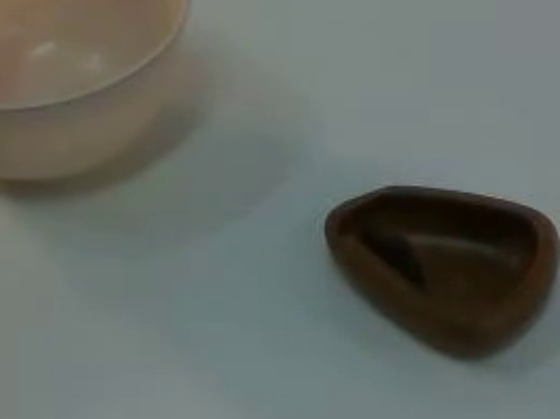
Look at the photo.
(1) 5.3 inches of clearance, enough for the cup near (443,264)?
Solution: Yes.
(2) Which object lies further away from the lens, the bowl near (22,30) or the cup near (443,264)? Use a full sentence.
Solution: Of the bowl near (22,30) and the cup near (443,264), the one farther from the camera is the bowl.
